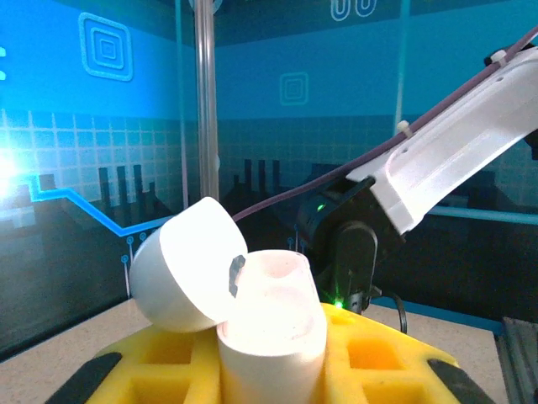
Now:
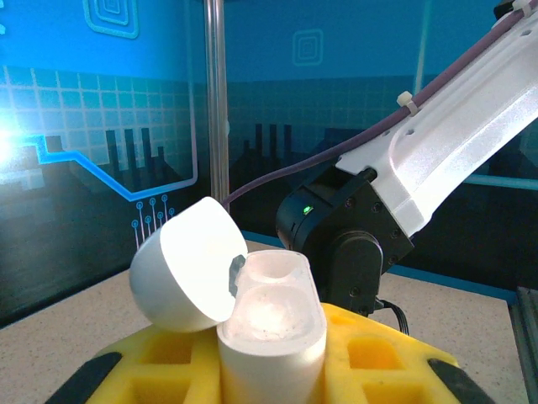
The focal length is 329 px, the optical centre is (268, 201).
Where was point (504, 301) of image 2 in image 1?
[490, 332]
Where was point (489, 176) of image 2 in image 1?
[468, 209]
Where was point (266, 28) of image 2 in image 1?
[254, 70]
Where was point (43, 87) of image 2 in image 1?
[39, 128]
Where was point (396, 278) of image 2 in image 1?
[385, 310]
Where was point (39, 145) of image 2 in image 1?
[32, 183]
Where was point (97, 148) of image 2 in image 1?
[89, 185]
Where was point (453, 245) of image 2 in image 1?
[439, 276]
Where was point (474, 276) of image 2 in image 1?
[461, 307]
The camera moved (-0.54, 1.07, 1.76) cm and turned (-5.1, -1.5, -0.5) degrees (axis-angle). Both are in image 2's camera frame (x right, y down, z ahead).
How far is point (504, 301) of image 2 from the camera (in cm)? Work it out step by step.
In image 1: (490, 332)
Lens distortion: small
Corrected for the turn = (490, 332) rotated by (5.1, 1.5, 0.5) degrees = (495, 303)
Parallax in x = 495 - 504 = -9 px, too small to triangulate
Depth ≈ 59.2 cm
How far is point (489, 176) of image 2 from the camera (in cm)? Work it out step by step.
In image 1: (468, 209)
Lens distortion: small
Corrected for the turn = (468, 209) rotated by (5.1, 1.5, 0.5) degrees = (480, 181)
Parallax in x = 480 - 489 = -9 px, too small to triangulate
Depth ≈ 62.3 cm
